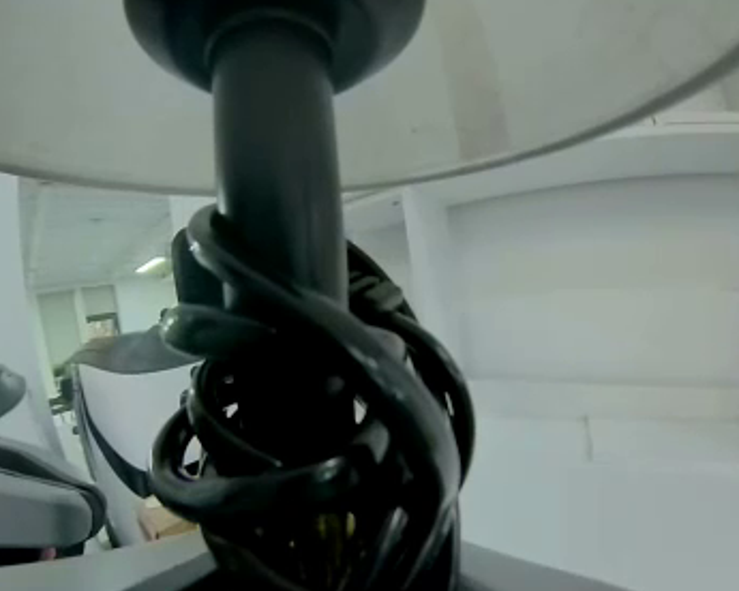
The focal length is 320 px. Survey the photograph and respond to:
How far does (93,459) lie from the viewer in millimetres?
712

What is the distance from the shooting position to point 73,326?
351.3cm

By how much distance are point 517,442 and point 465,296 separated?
0.356m

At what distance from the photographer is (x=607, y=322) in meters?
0.626

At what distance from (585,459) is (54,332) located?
559.3cm

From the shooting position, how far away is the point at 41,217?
2.340 m

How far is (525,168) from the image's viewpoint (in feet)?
1.776

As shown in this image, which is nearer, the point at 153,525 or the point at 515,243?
the point at 153,525

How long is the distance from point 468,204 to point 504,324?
29.4 centimetres

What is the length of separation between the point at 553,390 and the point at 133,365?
106.5 cm

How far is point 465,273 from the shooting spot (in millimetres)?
790

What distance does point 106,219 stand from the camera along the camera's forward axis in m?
2.950

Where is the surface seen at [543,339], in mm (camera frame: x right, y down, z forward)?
(395, 90, 702)

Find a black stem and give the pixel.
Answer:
[275, 161]

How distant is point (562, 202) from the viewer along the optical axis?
0.663 metres

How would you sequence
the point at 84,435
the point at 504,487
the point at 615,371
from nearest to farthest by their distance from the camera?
the point at 504,487, the point at 615,371, the point at 84,435

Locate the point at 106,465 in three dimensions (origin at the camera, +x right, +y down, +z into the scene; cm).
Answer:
(-77.5, 48.8, 68.1)

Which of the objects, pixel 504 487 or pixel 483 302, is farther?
pixel 483 302
